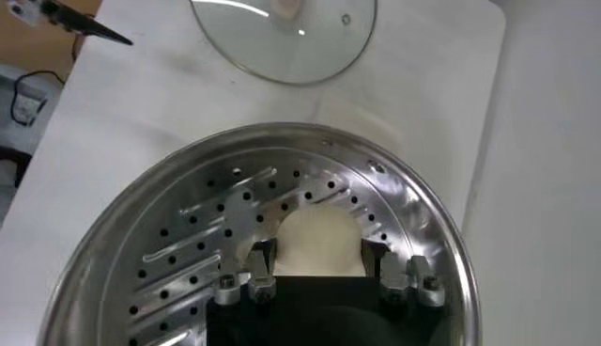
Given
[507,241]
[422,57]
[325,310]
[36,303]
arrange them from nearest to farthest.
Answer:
[325,310] < [36,303] < [507,241] < [422,57]

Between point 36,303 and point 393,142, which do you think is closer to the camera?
point 36,303

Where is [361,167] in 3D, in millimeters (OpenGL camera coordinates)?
(49, 6, -266)

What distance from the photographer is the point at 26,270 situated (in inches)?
13.65

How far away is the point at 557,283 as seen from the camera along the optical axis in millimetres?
348

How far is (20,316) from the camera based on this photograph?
1.122 ft

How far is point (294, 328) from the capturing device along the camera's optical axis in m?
0.123

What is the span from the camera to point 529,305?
36.9 centimetres

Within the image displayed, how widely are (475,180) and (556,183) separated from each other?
0.127 metres

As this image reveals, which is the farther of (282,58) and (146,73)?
(282,58)

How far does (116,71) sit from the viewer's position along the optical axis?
1.263 ft

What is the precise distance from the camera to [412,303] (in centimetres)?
14.6

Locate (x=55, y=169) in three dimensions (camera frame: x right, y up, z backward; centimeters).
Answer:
(-29.4, 0.5, -36.1)

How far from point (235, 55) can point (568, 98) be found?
0.451 m

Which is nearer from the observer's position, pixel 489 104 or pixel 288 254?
pixel 288 254

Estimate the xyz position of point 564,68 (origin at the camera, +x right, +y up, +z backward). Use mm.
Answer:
(363, 147, -424)

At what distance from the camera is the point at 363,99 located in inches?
18.37

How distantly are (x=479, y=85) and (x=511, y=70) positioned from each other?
5.5 cm

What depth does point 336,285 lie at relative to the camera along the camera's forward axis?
155mm

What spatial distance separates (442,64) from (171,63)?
420 mm

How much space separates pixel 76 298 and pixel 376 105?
42.0 centimetres

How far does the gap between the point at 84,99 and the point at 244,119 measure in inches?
7.65

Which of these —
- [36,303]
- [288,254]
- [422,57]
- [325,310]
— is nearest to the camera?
[325,310]
